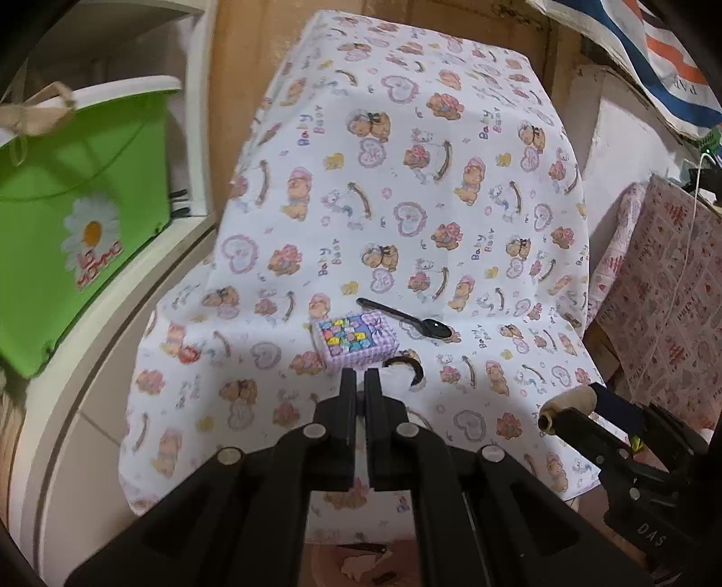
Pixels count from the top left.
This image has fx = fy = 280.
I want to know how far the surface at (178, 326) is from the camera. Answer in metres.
about 0.26 metres
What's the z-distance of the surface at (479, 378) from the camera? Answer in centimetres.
about 27 centimetres
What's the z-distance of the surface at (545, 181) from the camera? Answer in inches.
about 9 inches
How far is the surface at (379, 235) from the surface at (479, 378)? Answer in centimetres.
about 19 centimetres
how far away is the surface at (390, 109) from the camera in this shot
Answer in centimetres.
about 20 centimetres
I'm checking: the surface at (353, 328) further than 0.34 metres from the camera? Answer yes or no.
no
